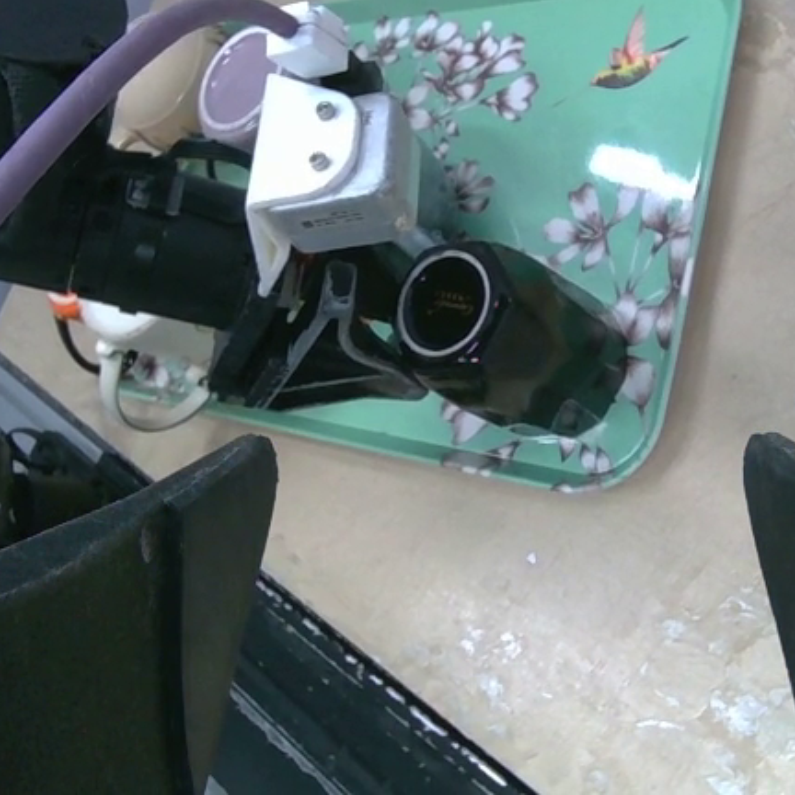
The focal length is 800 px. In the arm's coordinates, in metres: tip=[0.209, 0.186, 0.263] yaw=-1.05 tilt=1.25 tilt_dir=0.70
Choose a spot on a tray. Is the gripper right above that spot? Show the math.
Tray: pixel (580, 161)
Going straight down, the gripper lands at: (783, 550)
Offset right in the picture ≈ -0.089 m
Offset up in the picture ≈ 0.221 m
Picture right, in the arm's axes = (cos(yaw), sin(yaw)) = (cos(-1.05), sin(-1.05)) = (0.498, -0.867)
Picture up, in the arm's axes = (-sin(yaw), cos(yaw)) = (0.867, 0.498)
Move = offset right × picture right + offset up × picture up = -0.089 × (0.498, -0.867) + 0.221 × (0.867, 0.498) = (0.147, 0.187) m
New position = tip + move = (0.209, 0.186) + (0.147, 0.187) = (0.356, 0.373) m
Distance to move = √(0.147² + 0.187²) = 0.238 m
Lined up (within 0.02 m)? 0.238 ≥ 0.02, so no
